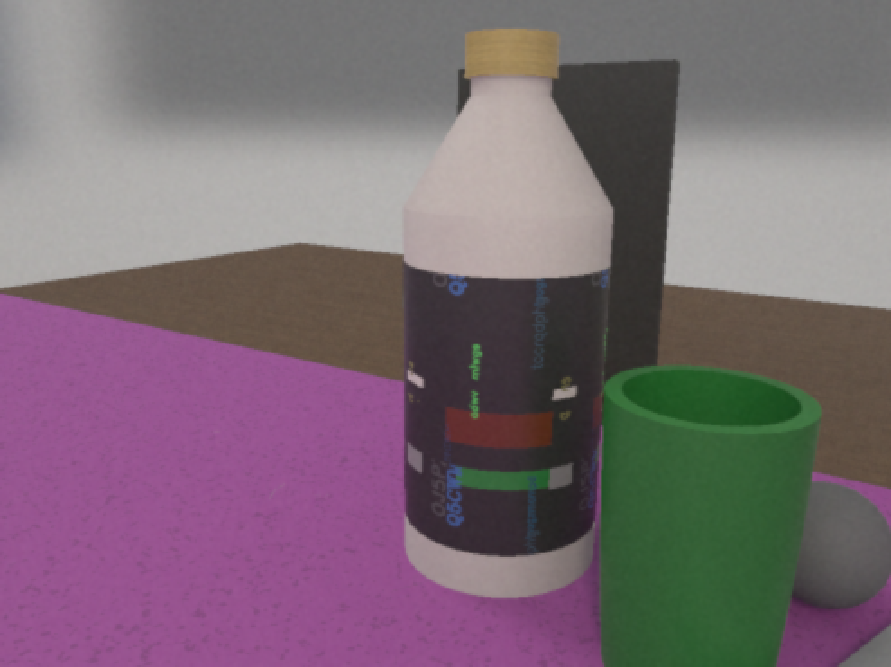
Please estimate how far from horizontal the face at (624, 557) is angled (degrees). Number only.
87
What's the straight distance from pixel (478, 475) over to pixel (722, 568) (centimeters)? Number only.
8.2
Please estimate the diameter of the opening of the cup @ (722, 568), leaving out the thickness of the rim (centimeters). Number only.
4.5
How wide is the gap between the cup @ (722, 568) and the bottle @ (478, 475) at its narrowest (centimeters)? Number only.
2.0
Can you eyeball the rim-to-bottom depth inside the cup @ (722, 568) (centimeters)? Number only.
7.8
